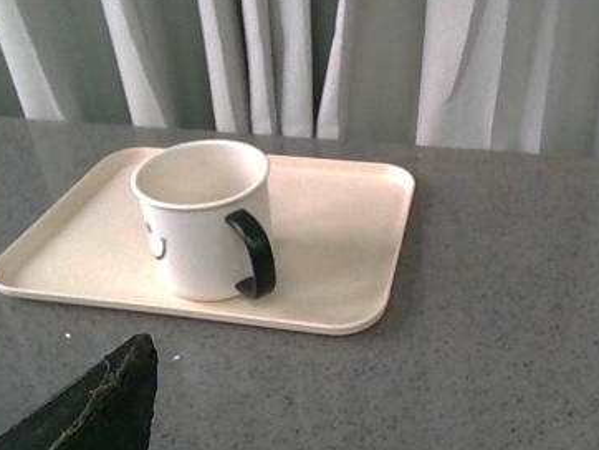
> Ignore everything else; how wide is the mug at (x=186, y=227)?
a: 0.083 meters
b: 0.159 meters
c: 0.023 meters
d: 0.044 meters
a
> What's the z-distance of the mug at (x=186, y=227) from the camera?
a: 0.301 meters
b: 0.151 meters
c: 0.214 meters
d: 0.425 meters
d
